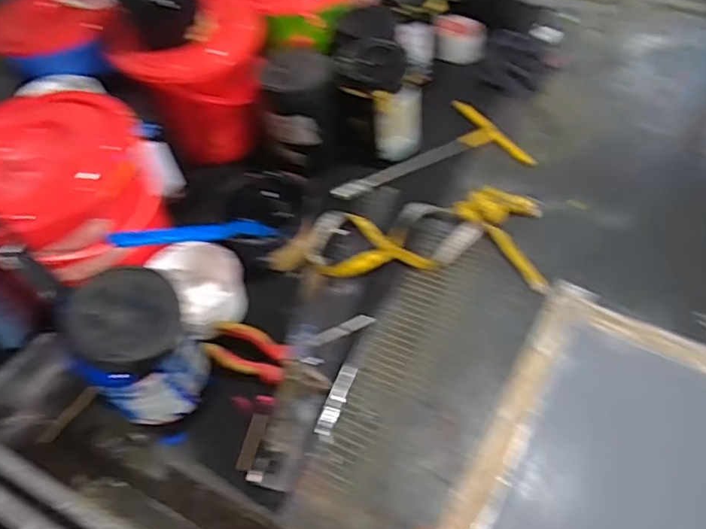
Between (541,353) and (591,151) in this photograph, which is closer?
(541,353)

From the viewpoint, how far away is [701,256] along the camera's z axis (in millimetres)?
729

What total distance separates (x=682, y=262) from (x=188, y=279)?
0.647 m

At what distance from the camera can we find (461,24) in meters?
1.012

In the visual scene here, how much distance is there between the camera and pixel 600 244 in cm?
75.8

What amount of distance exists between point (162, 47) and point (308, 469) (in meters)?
0.593

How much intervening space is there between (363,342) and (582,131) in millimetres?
487

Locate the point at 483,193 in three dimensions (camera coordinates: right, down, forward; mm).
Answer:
(182, -99, 788)

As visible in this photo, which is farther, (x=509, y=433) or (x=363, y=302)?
(x=363, y=302)

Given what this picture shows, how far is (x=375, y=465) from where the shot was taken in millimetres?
612

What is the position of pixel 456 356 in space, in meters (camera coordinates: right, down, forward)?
(0.123, 0.109, 0.676)

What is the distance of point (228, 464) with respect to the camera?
0.629m

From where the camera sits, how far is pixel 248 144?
91.4cm

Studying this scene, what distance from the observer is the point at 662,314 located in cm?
69.1

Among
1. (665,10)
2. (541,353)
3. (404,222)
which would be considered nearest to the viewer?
(541,353)

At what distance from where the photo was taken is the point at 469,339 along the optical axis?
687 mm

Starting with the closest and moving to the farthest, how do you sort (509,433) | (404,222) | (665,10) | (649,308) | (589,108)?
(509,433) → (649,308) → (404,222) → (589,108) → (665,10)

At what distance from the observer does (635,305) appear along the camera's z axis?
0.707 meters

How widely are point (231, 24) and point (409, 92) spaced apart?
26.8 centimetres

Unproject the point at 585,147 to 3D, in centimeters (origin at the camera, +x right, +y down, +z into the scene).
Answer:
(34.9, -17.5, 84.7)

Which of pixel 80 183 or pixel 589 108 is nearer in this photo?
pixel 80 183

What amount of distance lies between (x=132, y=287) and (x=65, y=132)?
0.773 feet

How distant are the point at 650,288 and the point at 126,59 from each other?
0.765 m
